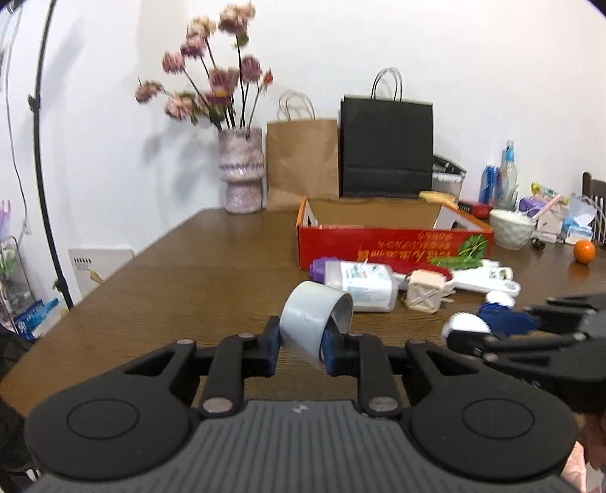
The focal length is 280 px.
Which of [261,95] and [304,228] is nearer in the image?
[304,228]

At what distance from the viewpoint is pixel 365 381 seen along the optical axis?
7.2 centimetres

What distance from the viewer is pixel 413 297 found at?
32.1 centimetres

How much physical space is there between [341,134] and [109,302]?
68.4cm

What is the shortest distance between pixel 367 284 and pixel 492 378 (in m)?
0.25

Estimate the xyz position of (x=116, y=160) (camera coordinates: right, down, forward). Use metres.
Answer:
(-0.690, -0.344, 0.852)

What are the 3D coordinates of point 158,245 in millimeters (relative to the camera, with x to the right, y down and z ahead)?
(-307, -16, 557)

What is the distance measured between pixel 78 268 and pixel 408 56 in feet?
5.18

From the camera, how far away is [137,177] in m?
0.88

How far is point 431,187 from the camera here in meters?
0.72

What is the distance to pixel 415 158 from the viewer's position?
701mm

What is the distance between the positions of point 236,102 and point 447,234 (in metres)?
0.70

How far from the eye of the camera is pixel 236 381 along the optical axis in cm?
7.1

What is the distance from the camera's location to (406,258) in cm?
41.6

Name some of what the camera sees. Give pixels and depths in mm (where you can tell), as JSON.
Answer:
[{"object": "orange", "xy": [584, 251]}, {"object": "white bowl", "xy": [511, 227], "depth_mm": 483}, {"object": "brown paper bag", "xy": [302, 162], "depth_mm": 773}, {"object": "black paper bag", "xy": [386, 147], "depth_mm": 700}]

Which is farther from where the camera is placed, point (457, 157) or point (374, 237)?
point (457, 157)

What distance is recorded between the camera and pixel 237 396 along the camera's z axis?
0.06 m

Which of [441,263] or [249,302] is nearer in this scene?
[249,302]
